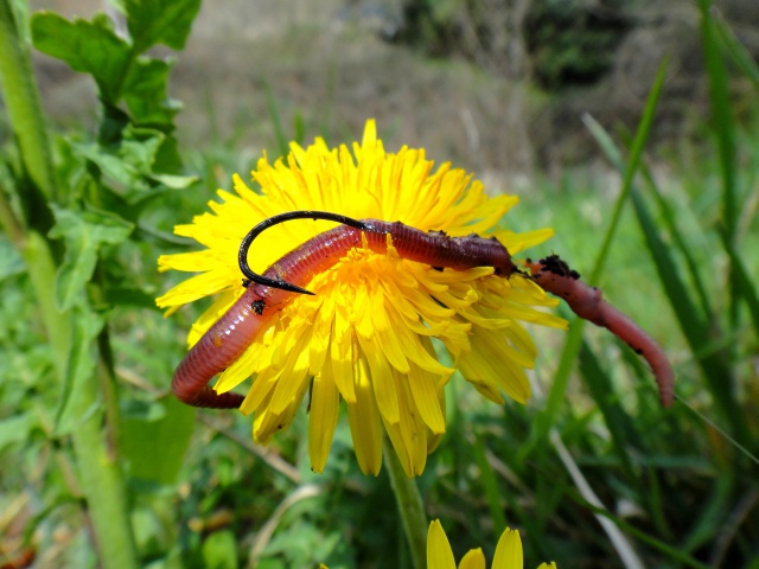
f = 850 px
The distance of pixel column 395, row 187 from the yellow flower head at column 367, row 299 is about 14 millimeters.
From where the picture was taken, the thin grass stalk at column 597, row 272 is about 116 millimeters away.
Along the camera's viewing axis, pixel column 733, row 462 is 120 millimeters out.
